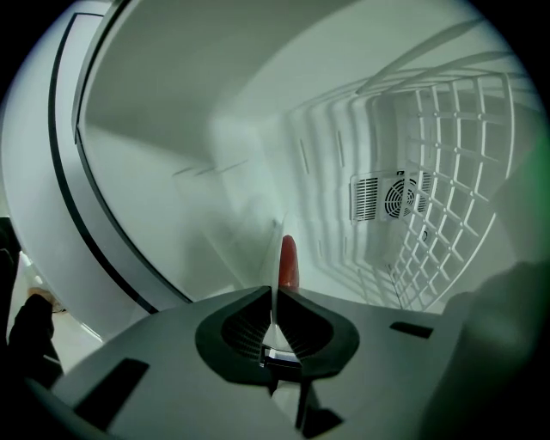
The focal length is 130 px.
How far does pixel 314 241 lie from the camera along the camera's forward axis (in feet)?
0.93

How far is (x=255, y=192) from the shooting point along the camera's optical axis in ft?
0.58

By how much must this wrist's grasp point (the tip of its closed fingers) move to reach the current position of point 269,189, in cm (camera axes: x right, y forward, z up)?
(-1.6, 10.1, 10.6)

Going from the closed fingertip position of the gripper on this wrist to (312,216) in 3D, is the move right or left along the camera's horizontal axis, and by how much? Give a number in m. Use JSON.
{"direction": "right", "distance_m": 0.066}

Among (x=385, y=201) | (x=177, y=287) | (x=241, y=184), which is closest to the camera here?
(x=177, y=287)

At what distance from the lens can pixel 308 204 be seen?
233mm

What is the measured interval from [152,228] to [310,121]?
0.21m

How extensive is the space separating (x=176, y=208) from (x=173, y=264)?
0.04m

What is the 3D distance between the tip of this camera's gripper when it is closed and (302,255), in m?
0.21

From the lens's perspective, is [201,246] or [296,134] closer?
[201,246]

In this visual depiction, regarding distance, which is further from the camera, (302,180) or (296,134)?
(302,180)

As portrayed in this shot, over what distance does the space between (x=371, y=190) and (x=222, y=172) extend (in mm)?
233

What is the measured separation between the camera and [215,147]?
0.370 ft

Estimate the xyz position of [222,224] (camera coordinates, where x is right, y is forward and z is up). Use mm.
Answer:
(-50, 120, -3)

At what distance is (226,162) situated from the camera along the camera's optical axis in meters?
0.13

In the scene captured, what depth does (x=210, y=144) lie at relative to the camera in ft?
0.35

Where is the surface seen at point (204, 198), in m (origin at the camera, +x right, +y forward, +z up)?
(-0.061, 0.104, 0.019)

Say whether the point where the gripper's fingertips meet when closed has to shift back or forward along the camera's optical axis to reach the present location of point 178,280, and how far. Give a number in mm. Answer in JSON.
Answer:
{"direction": "back", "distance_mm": 32}

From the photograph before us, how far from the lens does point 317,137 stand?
0.17 metres

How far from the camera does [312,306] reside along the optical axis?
0.07 metres

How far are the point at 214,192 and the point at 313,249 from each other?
0.25 metres

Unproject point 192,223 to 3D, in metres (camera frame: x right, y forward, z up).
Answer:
(-0.064, 0.093, -0.002)

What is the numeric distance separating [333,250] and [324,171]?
0.18 meters

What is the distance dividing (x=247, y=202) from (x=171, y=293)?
13.5 cm

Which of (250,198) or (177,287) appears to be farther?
(250,198)

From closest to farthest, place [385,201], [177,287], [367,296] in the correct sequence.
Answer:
1. [177,287]
2. [385,201]
3. [367,296]

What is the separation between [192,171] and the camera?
9.3cm
